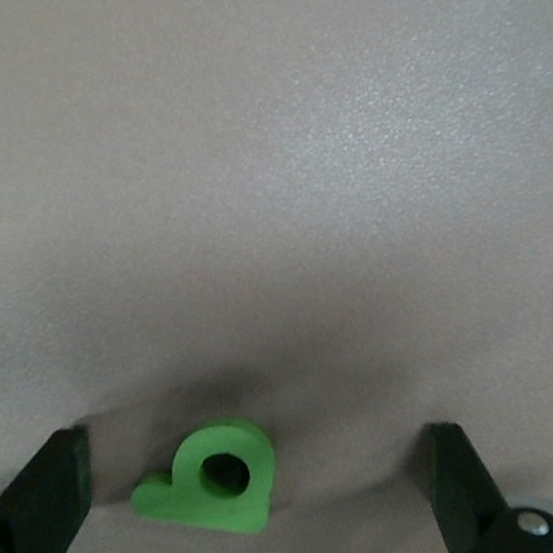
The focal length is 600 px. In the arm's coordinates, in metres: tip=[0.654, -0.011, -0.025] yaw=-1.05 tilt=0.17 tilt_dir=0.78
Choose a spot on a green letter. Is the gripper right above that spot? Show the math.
Green letter: at (212, 476)
Spot straight below the gripper: (260, 435)
Gap right in the picture ~ -0.011 m
Gap up in the picture ~ -0.004 m
Picture right, in the arm's axes = (cos(yaw), sin(yaw)) = (cos(-1.05), sin(-1.05)) = (0.498, -0.867)
Picture up, in the arm's axes = (-sin(yaw), cos(yaw)) = (0.867, 0.498)
Move = gap right * picture right + gap up * picture up = -0.011 * (0.498, -0.867) + (-0.004) * (0.867, 0.498) = (-0.009, 0.008) m
Goal = tip + move = (0.654, -0.011) + (-0.009, 0.008) = (0.645, -0.003) m
Distance to move = sqrt((-0.009)**2 + 0.008**2) = 0.012 m
Lined up (within 0.02 m)? 0.012 < 0.02, so yes
